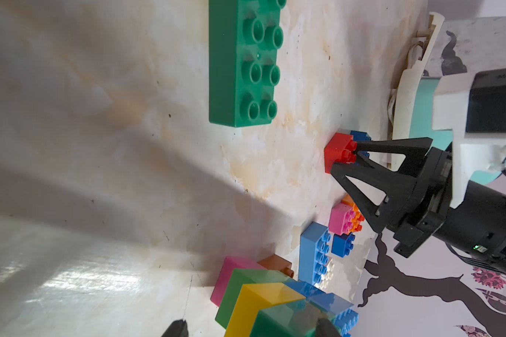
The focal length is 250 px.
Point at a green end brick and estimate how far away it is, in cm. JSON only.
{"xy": [246, 36], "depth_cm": 10.9}
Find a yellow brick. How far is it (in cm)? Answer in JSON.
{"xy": [258, 297], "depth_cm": 12.1}
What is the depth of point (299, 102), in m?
0.196
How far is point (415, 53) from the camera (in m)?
0.430
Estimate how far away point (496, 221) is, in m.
0.203
